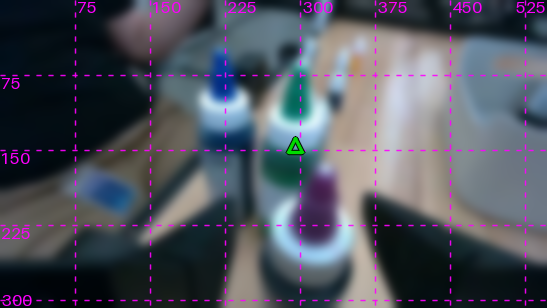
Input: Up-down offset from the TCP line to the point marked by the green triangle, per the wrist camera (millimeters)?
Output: up by 11 mm
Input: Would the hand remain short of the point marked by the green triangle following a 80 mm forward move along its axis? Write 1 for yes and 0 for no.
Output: 0
